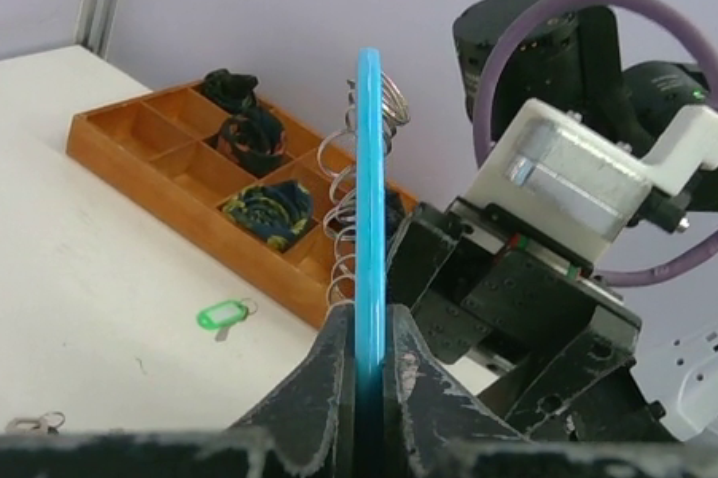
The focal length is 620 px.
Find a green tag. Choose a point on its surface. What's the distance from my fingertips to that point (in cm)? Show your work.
Where the fingertips would meet: at (370, 316), depth ≈ 14.9 cm
Green tag: at (228, 313), depth ≈ 56.8 cm
Forward = object depth - fingertip depth = 56.8 - 14.9 = 41.9 cm
Right of the fingertips ≈ -13.7 cm
Down from the fingertips ≈ 5.1 cm
Straight-line distance = √(forward² + right² + down²) = √(41.9² + (-13.7)² + 5.1²) = 44.4 cm
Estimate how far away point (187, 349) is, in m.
0.519
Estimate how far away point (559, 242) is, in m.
0.235
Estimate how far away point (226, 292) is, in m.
0.593
